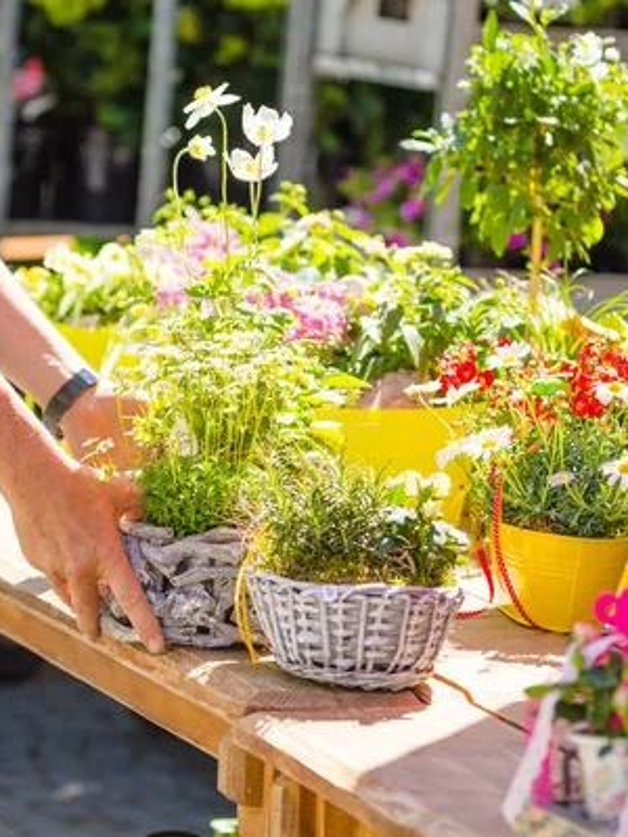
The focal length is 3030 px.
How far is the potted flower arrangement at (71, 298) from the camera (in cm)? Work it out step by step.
Edges: (17, 268), (102, 369)
True size ≈ 17.6 cm
Size in the image = √((102 - 17)² + (369 - 268)²) = 132 px
Distance from the camera = focal length × true size / size in the image = 3030 × 17.6 / 132 = 404.0 cm
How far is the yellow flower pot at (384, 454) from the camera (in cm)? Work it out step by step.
Edges: (317, 419), (464, 506)
True size ≈ 19.0 cm
Size in the image = √((464 - 317)² + (506 - 419)²) = 171 px
Distance from the camera = focal length × true size / size in the image = 3030 × 19.0 / 171 = 336.7 cm
